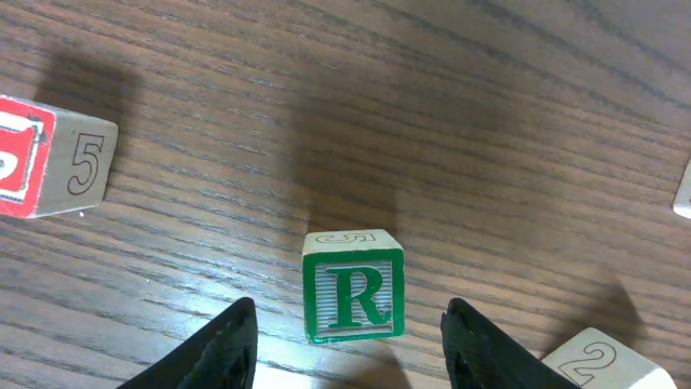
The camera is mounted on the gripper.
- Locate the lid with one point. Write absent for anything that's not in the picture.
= absent
- Find the table. Give the pixel, then the depth in metres. Write absent for anything that's not in the picture.
= (487, 119), 0.133 meters
- Please tell me the depth of the surface at (172, 190) as seen from the camera. [metres] Just the number.
= 0.125
